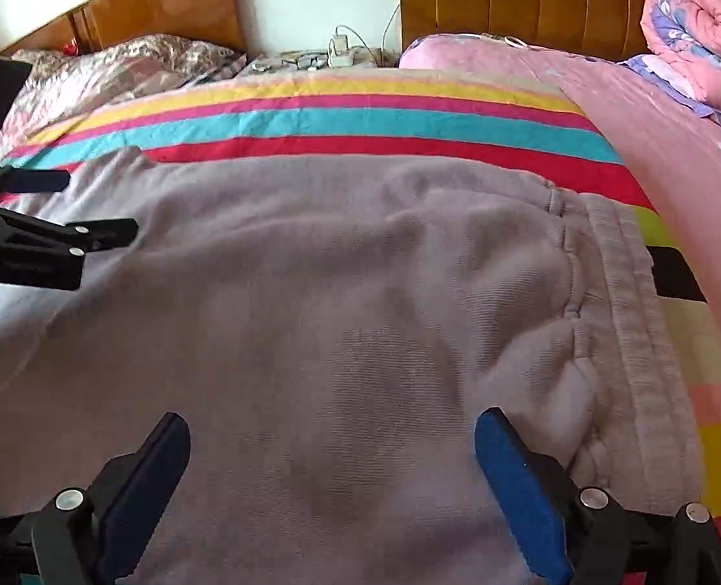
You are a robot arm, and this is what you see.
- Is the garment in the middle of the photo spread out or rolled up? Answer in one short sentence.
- It is spread out, with some wrinkles.
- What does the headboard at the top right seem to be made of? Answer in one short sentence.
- It seems to be made of brown wood.
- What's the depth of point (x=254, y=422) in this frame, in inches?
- I'd estimate 5.4 inches.
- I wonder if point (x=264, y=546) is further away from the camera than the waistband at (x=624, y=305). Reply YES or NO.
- NO.
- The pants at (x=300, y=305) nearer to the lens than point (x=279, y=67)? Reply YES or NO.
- YES.
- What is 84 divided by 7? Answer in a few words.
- It is 12.
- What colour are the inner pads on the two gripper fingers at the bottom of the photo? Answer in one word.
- Blue
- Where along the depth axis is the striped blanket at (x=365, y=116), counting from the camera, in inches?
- 13.2 inches or so.
